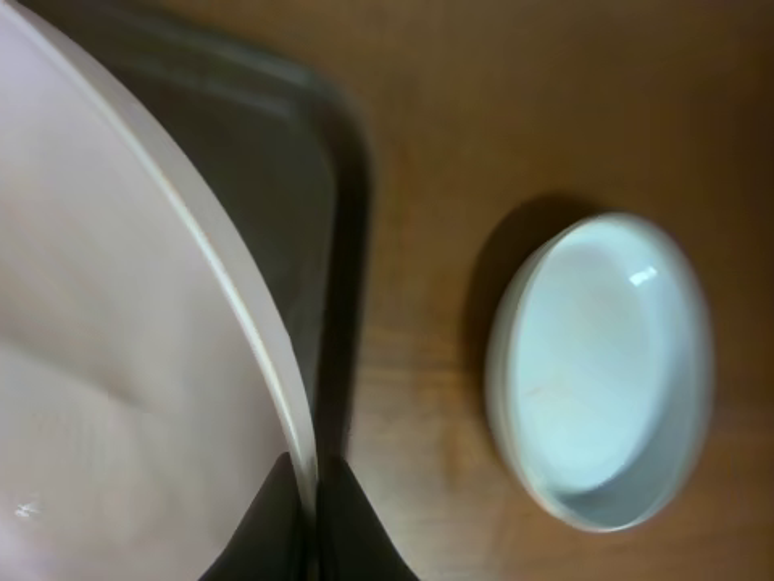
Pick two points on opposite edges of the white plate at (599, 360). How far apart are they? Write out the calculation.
True size ≈ 18.5 cm
Edge pixels: (599, 217), (599, 530)
Size in the image = 530 - 217 = 313 px
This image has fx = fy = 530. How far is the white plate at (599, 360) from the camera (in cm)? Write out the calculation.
Depth = focal length × true size / size in the image = 530 × 18.5 / 313 = 31.3 cm
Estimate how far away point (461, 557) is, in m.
0.285
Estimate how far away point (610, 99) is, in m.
0.353
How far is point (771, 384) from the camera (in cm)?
44.3
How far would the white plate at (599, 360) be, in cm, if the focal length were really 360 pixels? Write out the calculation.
Depth = focal length × true size / size in the image = 360 × 18.5 / 313 = 21.3 cm
